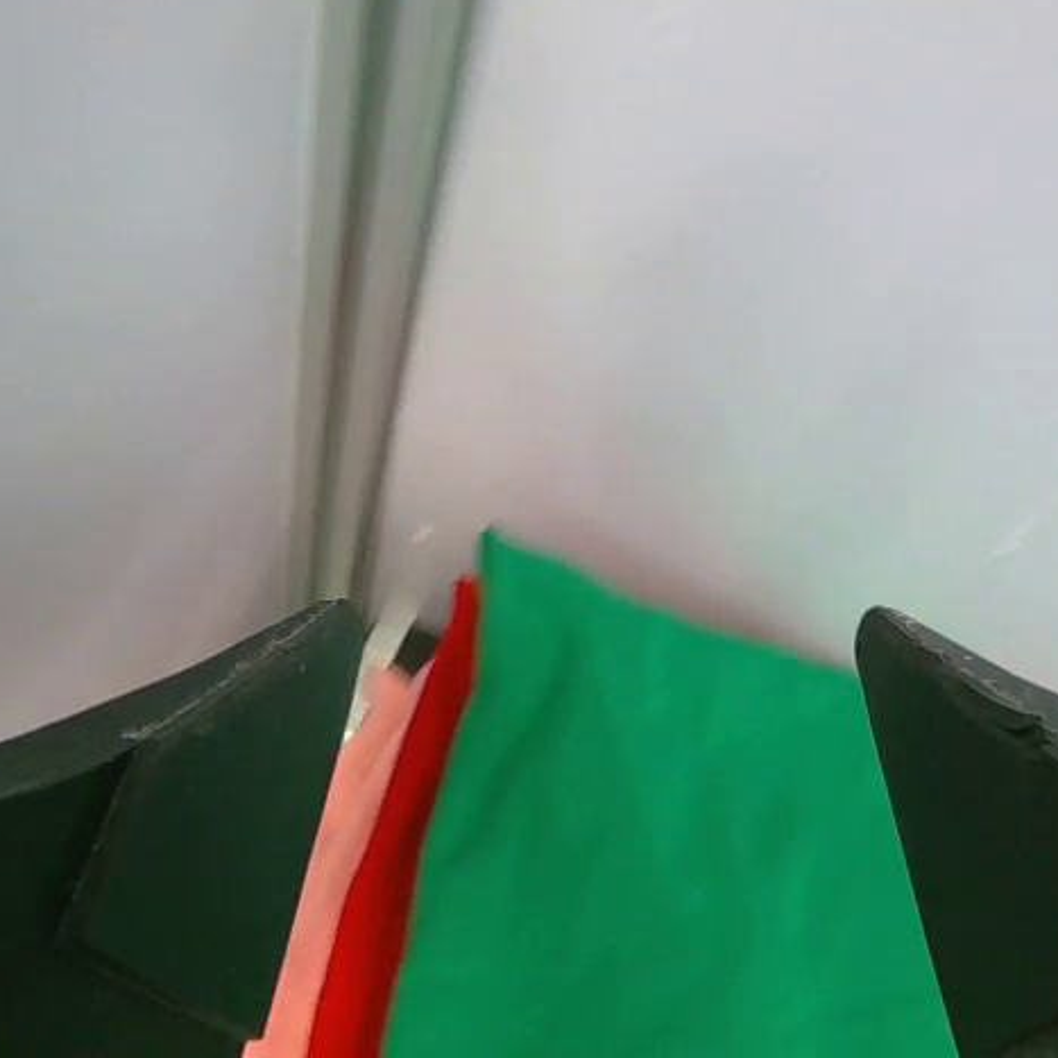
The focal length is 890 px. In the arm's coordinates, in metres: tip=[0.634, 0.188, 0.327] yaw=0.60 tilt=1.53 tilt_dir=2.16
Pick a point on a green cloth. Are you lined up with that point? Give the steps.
Green cloth: at (664, 871)
Where the gripper would land if lowered straight down: (447, 890)
Gap right in the image ~ 0.069 m
Gap up in the image ~ 0.012 m
Image right, in the arm's axes = (cos(yaw), sin(yaw)) = (cos(0.60), sin(0.60)) = (0.825, 0.565)
Image up, in the arm's axes = (-sin(yaw), cos(yaw)) = (-0.565, 0.825)
Move = gap right * image right + gap up * image up = 0.069 * (0.825, 0.565) + 0.012 * (-0.565, 0.825) = (0.050, 0.049) m
New position = tip + move = (0.634, 0.188) + (0.050, 0.049) = (0.684, 0.237) m
Distance to move = sqrt(0.050**2 + 0.049**2) = 0.070 m
Lined up (within 0.02 m)? 0.070 >= 0.02, so no
